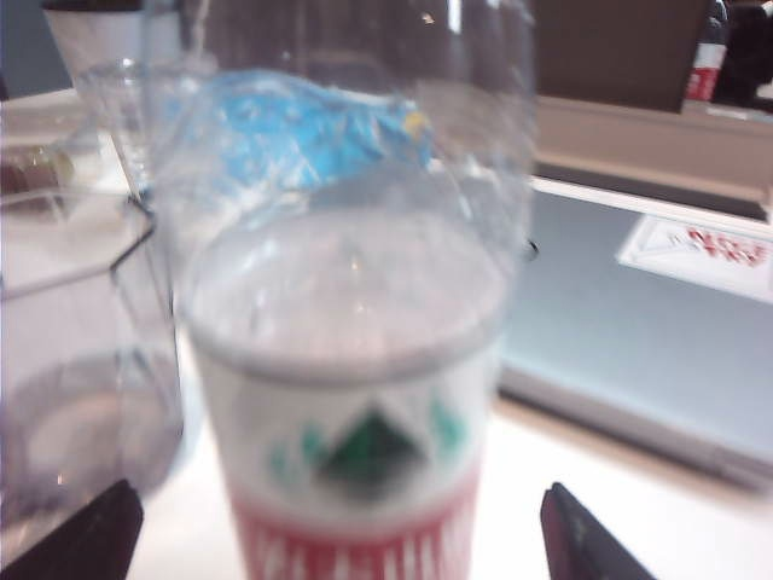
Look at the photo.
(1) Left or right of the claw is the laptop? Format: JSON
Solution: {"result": "right"}
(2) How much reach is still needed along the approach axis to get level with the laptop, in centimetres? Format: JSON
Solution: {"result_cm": 13.8}
